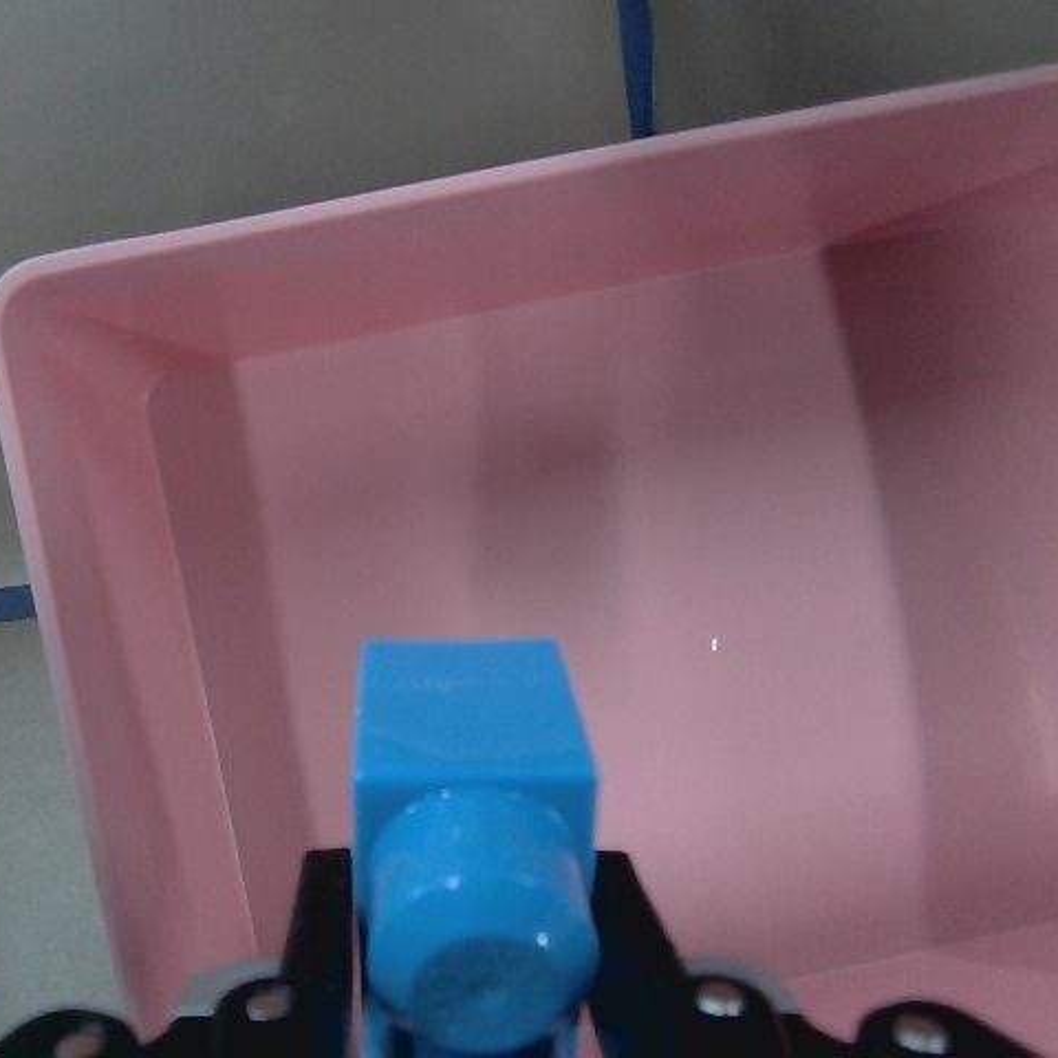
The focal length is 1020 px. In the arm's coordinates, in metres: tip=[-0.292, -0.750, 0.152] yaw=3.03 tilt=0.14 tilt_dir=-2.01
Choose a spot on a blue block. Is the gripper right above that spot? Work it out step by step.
Blue block: at (472, 770)
Spot straight below the gripper: (477, 899)
Offset right in the picture: about -0.003 m
Offset up in the picture: about 0.026 m
Picture right, in the arm's axes = (cos(yaw), sin(yaw)) = (cos(3.03), sin(3.03)) = (-0.994, 0.111)
Picture up, in the arm's axes = (-sin(yaw), cos(yaw)) = (-0.111, -0.994)
Move = offset right * picture right + offset up * picture up = -0.003 * (-0.994, 0.111) + 0.026 * (-0.111, -0.994) = (0.000, -0.026) m
Goal = tip + move = (-0.292, -0.750) + (0.000, -0.026) = (-0.292, -0.776) m
Length of the move = sqrt(0.000^2 + (-0.026)^2) = 0.026 m
Lined up (within 0.02 m)? 0.026 >= 0.02, so no
